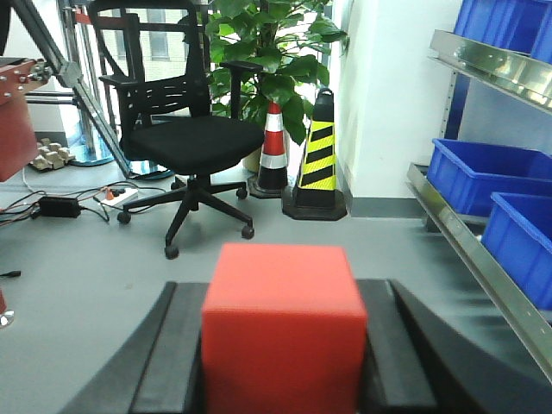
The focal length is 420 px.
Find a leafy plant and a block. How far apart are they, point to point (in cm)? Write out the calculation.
Leafy plant: at (267, 34), depth ≈ 224.4 cm
Block: at (285, 316), depth ≈ 7.9 cm
Offset in the image plane ≈ 85.1 cm
Depth offset = 224.4 - 7.9 = 216.5 cm
Distance = √(offset in the image plane² + depth offset²) = √(85.1² + 216.5²) = 232.6 cm
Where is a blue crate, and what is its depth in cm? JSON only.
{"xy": [518, 230], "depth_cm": 117.2}
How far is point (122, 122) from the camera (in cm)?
171.8
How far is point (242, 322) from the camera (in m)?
0.079
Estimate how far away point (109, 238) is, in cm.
195.2
